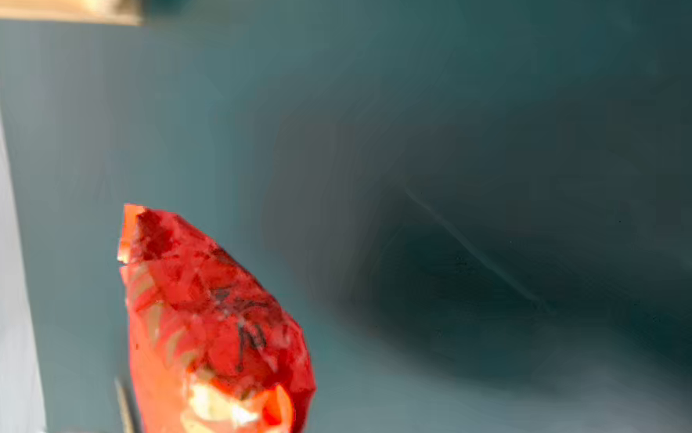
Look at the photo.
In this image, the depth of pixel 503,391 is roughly 4.9in.
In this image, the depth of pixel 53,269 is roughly 17.4in.
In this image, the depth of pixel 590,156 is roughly 4.2in.
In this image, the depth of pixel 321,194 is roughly 6.4in.
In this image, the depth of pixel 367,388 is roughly 6.2in.
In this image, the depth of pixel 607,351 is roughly 4.3in.
